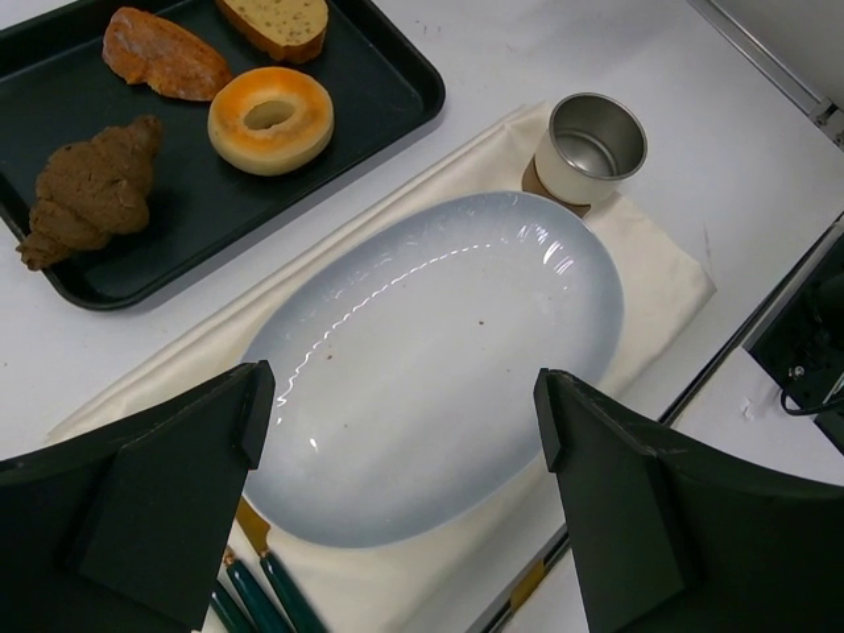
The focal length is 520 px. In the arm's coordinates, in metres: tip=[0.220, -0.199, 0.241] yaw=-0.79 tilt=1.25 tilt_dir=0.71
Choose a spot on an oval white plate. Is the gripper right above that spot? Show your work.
Oval white plate: at (435, 343)
Where the gripper would land: (350, 456)
Offset right in the picture ~ 0.059 m
Offset up in the picture ~ 0.084 m
Picture right, in the arm's axes = (cos(yaw), sin(yaw)) = (cos(-0.79), sin(-0.79)) = (0.704, -0.710)
Picture up, in the arm's axes = (-sin(yaw), cos(yaw)) = (0.710, 0.704)
Move = offset right * picture right + offset up * picture up = 0.059 * (0.704, -0.710) + 0.084 * (0.710, 0.704) = (0.101, 0.017) m
Target = tip + move = (0.220, -0.199) + (0.101, 0.017) = (0.321, -0.182) m
Distance to move = sqrt(0.101**2 + 0.017**2) = 0.102 m
Lined up (within 0.02 m)? 0.102 >= 0.02, so no
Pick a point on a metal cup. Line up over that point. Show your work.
Metal cup: at (596, 139)
Where the gripper would land: (350, 456)
Offset right in the picture ~ 0.184 m
Offset up in the picture ~ 0.251 m
Picture right, in the arm's axes = (cos(yaw), sin(yaw)) = (cos(-0.79), sin(-0.79)) = (0.704, -0.710)
Picture up, in the arm's axes = (-sin(yaw), cos(yaw)) = (0.710, 0.704)
Move = offset right * picture right + offset up * picture up = 0.184 * (0.704, -0.710) + 0.251 * (0.710, 0.704) = (0.308, 0.046) m
Target = tip + move = (0.220, -0.199) + (0.308, 0.046) = (0.528, -0.153) m
Distance to move = sqrt(0.308**2 + 0.046**2) = 0.311 m
Lined up already (within 0.02 m)? 0.311 >= 0.02, so no
